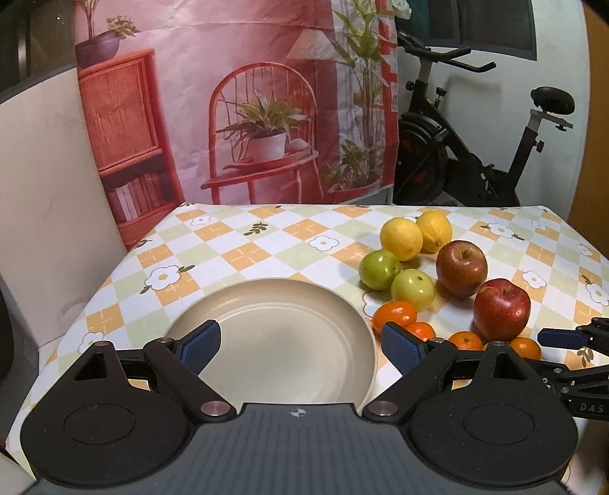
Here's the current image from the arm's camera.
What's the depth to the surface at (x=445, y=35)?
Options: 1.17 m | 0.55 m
1.17 m
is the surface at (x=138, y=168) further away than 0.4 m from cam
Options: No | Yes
Yes
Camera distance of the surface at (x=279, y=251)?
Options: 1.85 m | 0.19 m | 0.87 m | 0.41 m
0.41 m
